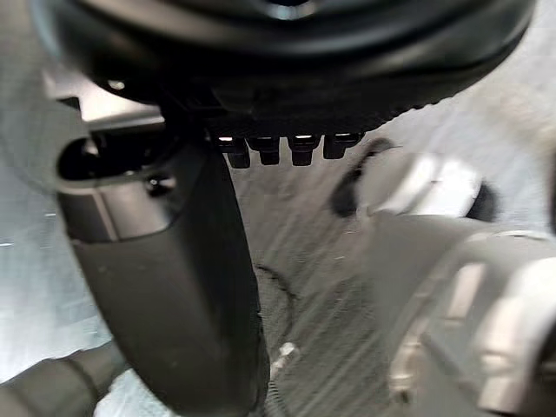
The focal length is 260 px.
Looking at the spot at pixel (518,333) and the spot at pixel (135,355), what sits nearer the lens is the spot at pixel (135,355).
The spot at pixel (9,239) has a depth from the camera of 95.7 cm.
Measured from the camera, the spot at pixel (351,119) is 7.3 cm away.
